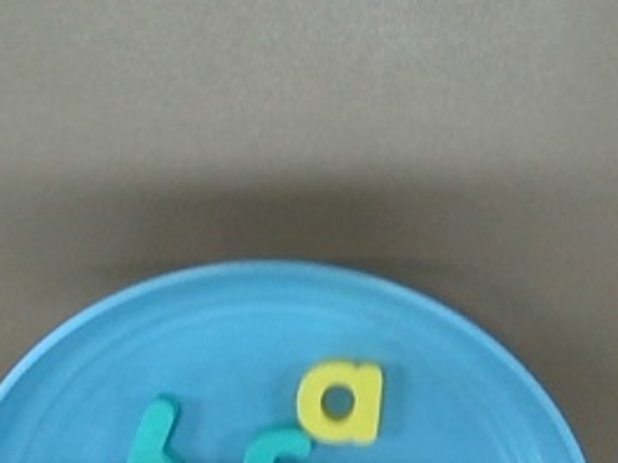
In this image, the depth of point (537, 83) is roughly 26.2 centimetres.
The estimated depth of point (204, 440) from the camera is 27.2 centimetres.
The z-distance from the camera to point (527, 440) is 26.0 centimetres.
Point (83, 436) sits 26.9 centimetres from the camera.
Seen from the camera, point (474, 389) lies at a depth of 26.1 centimetres.
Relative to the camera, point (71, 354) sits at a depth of 25.7 centimetres.
